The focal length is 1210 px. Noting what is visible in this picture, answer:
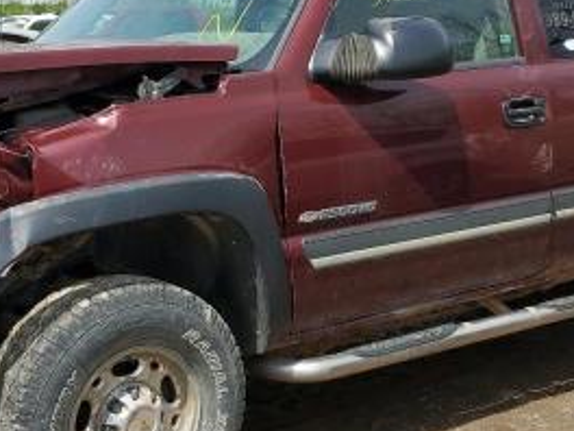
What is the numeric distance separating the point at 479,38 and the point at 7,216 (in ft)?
6.55

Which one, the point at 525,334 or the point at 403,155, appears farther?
the point at 525,334

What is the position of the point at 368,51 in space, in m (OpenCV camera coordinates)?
(0.25, -0.51, 3.76)

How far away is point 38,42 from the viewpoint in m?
4.53

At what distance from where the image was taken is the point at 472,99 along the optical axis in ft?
14.0

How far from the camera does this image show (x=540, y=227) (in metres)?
4.53

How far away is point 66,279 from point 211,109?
2.26ft

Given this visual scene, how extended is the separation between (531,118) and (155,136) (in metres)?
1.57

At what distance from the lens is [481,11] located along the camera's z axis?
14.8 feet

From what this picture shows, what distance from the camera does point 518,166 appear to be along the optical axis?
442 centimetres

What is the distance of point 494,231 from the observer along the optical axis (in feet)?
14.4

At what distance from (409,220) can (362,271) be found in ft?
0.83

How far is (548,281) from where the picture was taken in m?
4.80

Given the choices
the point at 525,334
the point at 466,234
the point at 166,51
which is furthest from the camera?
the point at 525,334

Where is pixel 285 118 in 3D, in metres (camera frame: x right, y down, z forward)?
(0.00, -0.30, 3.79)

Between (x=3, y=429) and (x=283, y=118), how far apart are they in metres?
1.27

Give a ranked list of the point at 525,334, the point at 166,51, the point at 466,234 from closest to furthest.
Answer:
the point at 166,51 < the point at 466,234 < the point at 525,334

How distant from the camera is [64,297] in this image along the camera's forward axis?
346cm

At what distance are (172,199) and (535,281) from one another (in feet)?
5.90

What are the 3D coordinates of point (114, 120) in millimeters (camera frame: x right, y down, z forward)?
(-495, -271, 3471)

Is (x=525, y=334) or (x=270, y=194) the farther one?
(x=525, y=334)

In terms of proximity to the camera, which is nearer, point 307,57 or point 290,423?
point 307,57

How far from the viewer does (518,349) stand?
564 centimetres
